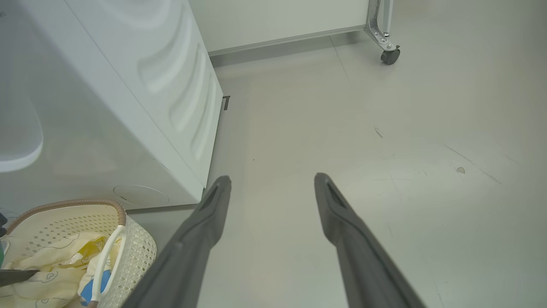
The spot at 236,162 to the basket at 136,248, how far in inches?
Answer:
11.5 in
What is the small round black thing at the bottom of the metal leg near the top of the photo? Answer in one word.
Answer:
Wheel
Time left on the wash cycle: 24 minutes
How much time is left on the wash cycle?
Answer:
24 minutes
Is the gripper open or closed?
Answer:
The gripper is open.
Depth reading at the spot at 342,110 in inches?
Answer:
25.6 in
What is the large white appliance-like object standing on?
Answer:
The floor
please estimate depth for the basket at 136,248
Answer in inches.
Answer:
15.1 in
